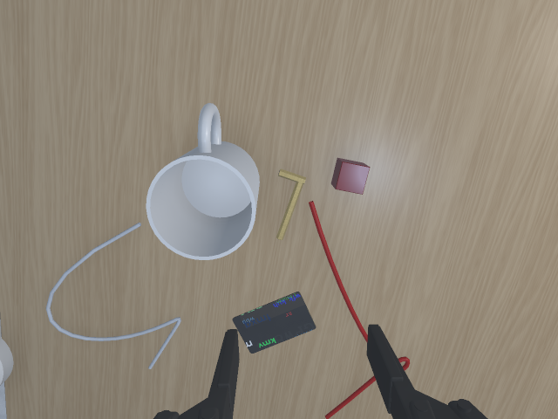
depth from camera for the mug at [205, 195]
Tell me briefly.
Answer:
It's 15 inches away.
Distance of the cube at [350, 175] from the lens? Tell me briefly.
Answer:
Somewhere near 14 inches.
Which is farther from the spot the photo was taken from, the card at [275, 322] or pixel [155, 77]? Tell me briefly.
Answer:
The card at [275, 322] is the farther one.
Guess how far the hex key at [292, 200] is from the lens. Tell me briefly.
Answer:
Maybe 15 inches.
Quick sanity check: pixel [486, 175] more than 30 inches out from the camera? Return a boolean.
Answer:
False
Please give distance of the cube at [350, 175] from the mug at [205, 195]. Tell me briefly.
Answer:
About 6 inches apart.
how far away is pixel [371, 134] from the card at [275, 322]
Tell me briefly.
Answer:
approx 9 inches
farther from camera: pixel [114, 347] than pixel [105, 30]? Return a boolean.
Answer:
True
